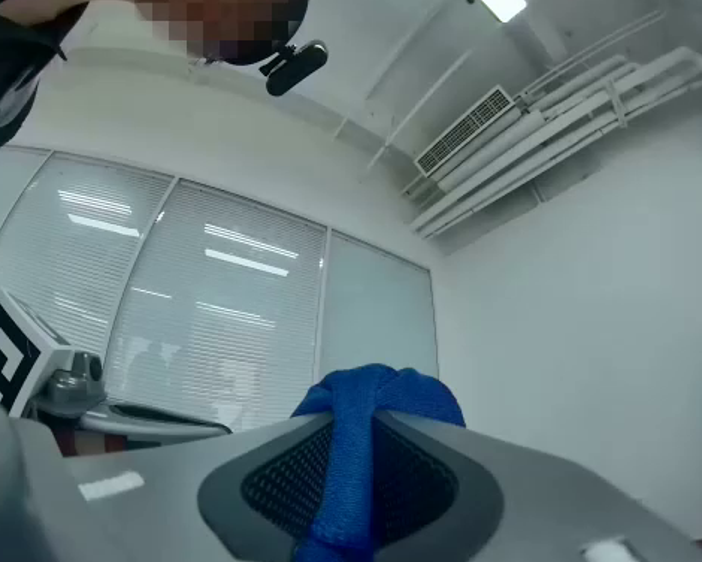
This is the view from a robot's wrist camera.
- the surface at (241, 272) observed depth: 1.17 m
- foreground pick, the surface at (532, 211) vs the surface at (274, 99): the surface at (532, 211)
- point-to-point distance the surface at (274, 99)–the surface at (532, 211): 2.30 m
- nearer the camera, the surface at (185, 344) or the surface at (250, 120): the surface at (185, 344)
- straight-line distance the surface at (185, 344) to the surface at (241, 272): 0.47 m
- depth order the surface at (405, 215) vs the surface at (429, 362) - farther: the surface at (405, 215)
